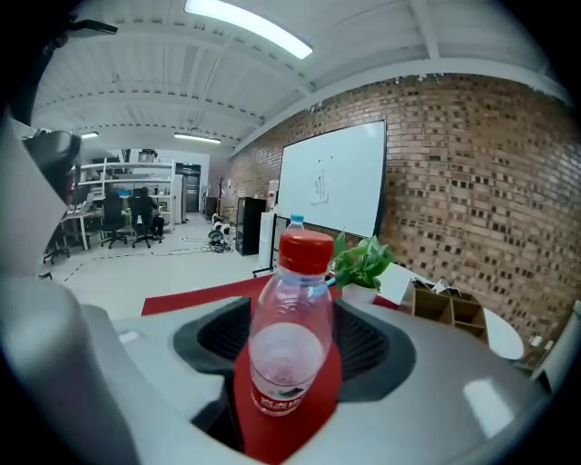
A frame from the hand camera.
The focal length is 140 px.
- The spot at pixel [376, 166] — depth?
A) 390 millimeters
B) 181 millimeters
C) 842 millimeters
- C
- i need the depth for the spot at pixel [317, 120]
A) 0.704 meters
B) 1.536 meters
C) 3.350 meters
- B
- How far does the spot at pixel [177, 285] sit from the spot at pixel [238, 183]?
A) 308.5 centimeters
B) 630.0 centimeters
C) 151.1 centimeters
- A
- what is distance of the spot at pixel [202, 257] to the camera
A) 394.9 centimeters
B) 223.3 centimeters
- B
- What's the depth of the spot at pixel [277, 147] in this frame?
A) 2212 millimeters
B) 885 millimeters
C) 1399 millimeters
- A
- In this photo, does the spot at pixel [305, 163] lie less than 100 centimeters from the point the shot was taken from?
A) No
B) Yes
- A
